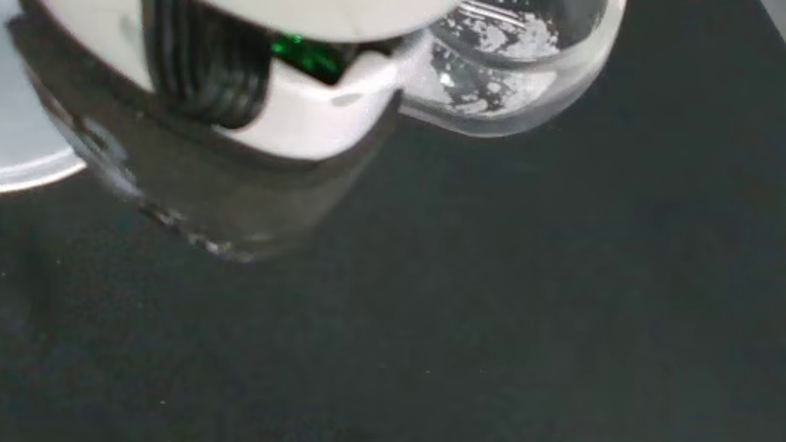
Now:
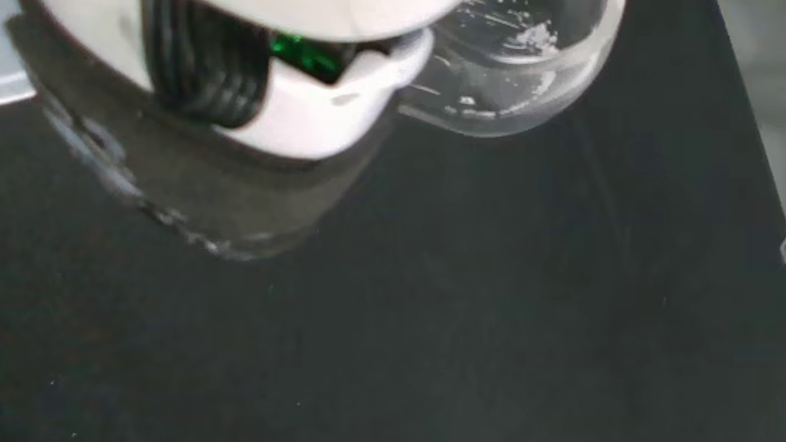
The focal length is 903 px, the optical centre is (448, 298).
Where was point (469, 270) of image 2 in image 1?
[503, 202]
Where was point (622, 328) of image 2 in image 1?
[663, 218]
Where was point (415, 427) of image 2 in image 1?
[491, 362]
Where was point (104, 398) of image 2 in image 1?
[207, 404]
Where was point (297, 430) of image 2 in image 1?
[384, 391]
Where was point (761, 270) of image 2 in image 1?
out of view
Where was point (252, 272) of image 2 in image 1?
[305, 256]
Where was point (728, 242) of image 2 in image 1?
[748, 106]
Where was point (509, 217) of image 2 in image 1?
[528, 140]
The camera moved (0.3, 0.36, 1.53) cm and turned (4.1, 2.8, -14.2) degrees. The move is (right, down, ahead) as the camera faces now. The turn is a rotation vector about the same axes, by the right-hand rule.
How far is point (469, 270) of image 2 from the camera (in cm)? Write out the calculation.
Same point in image 1: (503, 202)
Lens distortion: small
Without the rotation = (503, 202) rotated by (-4.1, -2.8, 14.2) degrees = (473, 277)
Disparity in y = 277 - 270 = 7 px, too small to triangulate
Depth by eye ≈ 48.3 cm
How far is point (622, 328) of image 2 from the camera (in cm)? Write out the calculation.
Same point in image 1: (663, 218)
Lens distortion: small
Without the rotation = (663, 218) rotated by (-4.1, -2.8, 14.2) degrees = (622, 332)
Disparity in y = 332 - 328 = 4 px, too small to triangulate
Depth by eye ≈ 59.9 cm
